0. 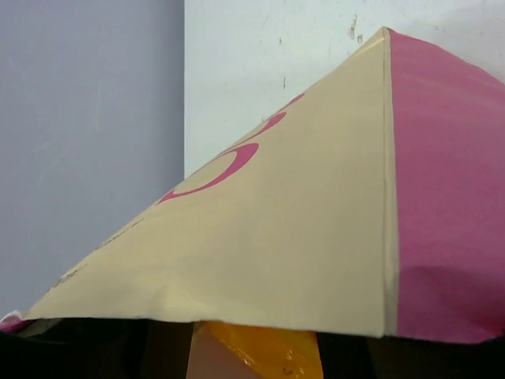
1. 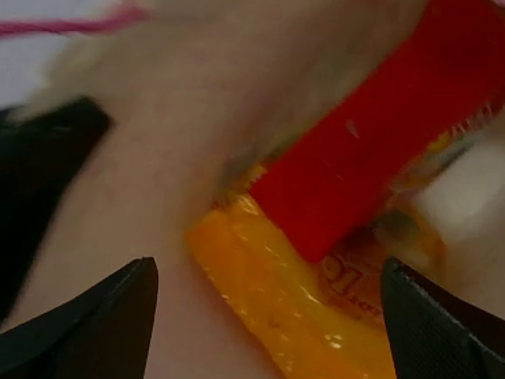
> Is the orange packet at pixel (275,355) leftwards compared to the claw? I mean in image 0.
no
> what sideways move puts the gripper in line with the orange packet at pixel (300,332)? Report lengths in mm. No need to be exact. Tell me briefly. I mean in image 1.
It comes to 14 millimeters to the right.
